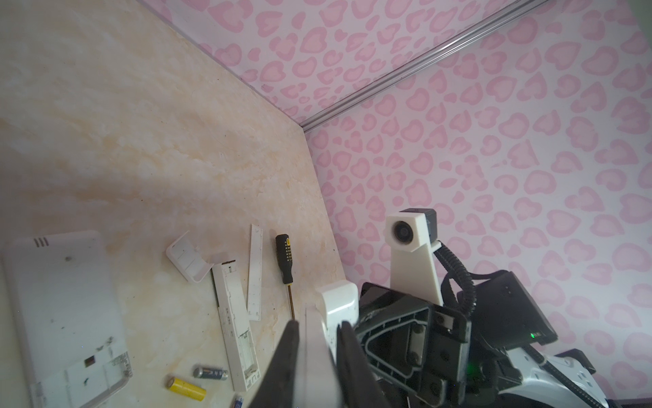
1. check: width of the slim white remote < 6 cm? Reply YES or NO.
YES
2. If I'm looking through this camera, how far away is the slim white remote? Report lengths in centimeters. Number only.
29.4
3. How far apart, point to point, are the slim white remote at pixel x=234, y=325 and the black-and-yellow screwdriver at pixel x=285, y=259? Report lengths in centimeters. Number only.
16.8
